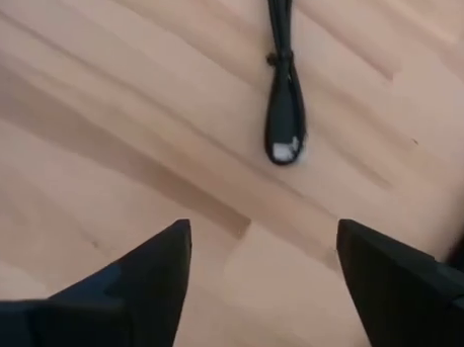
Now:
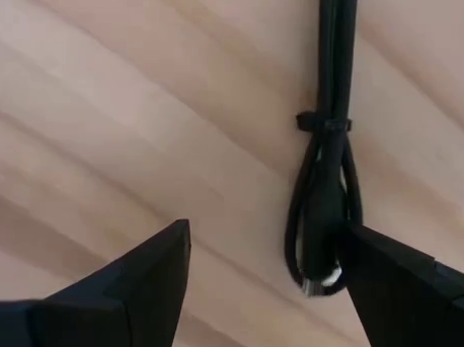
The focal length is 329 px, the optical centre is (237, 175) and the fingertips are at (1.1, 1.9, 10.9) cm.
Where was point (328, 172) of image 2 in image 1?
[281, 85]
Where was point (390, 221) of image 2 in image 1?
[328, 116]
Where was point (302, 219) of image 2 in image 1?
[271, 117]
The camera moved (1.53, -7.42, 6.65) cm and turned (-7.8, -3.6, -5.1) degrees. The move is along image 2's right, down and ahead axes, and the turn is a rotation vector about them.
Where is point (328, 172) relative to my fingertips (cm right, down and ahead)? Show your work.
Same point in image 1: (281, 85)
Lens distortion: small
With the camera's turn undone = (281, 85) rotated by (7.8, 3.6, 5.1) degrees = (315, 39)
Parallax in y = 39 - 172 = -133 px
Pixels from centre = 39 - 175 = -136 px
Depth = (focal length * move down - pixels from centre * move ahead) / parallax = (329 * (-7.42) - (-136) * 6.65) / (-133) = (-2441.18 - (-904.4)) / (-133) = -1536.78 / (-133) = 11.6 cm
Right of the camera = (x - centre x) * depth / focal length = (328 - 237) * 11.6 / 329 = 3.2 cm
Down from the camera = (y - centre y) * depth / focal length = (172 - 175) * 11.6 / 329 = -0.1 cm
From the fingertips = (right, down, depth) - fingertips = (3.2, -0.1, 11.6) - (1.1, 1.9, 10.9) = (2.1, -2.0, 0.7) cm
Between the fingers? maybe
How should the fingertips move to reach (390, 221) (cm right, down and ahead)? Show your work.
Same point in image 1: (328, 116)
Lens distortion: small
With the camera's turn undone = (328, 116) rotated by (7.8, 3.6, 5.1) degrees = (361, 76)
Parallax in y = 76 - 221 = -145 px
Pixels from centre = 76 - 175 = -99 px
Depth = (focal length * move down - pixels from centre * move ahead) / parallax = (329 * (-7.42) - (-99) * 6.65) / (-145) = (-2441.18 - (-658.35)) / (-145) = -1782.83 / (-145) = 12.3 cm
Right of the camera = (x - centre x) * depth / focal length = (390 - 237) * 12.3 / 329 = 5.7 cm
Down from the camera = (y - centre y) * depth / focal length = (221 - 175) * 12.3 / 329 = 1.7 cm
From the fingertips = (right, down, depth) - fingertips = (5.7, 1.7, 12.3) - (1.1, 1.9, 10.9) = (4.6, -0.2, 1.4) cm
Between the fingers? maybe
